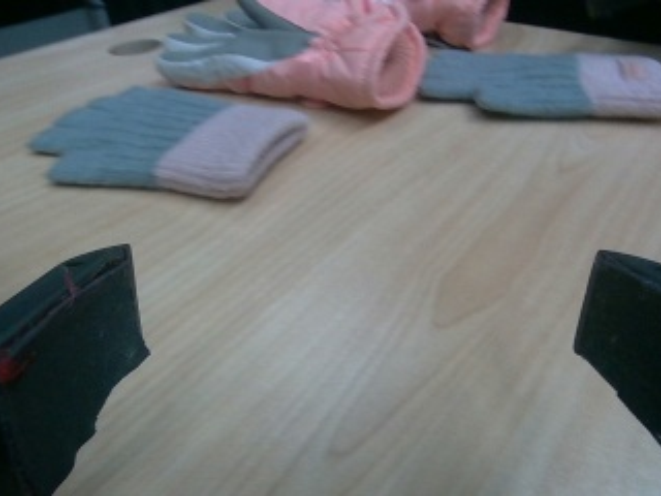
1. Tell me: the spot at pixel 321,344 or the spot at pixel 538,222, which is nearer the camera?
That's the spot at pixel 321,344.
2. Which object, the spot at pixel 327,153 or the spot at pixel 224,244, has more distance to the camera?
I'd go with the spot at pixel 327,153.
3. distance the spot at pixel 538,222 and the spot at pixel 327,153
I get 0.116 m.
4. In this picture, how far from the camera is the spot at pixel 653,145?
Around 0.252 m.
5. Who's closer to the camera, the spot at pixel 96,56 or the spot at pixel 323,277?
The spot at pixel 323,277 is nearer the lens.
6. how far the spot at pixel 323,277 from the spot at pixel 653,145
Straight line: 0.208 m.
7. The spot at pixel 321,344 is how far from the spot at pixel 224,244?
Roughly 0.069 m in a straight line.
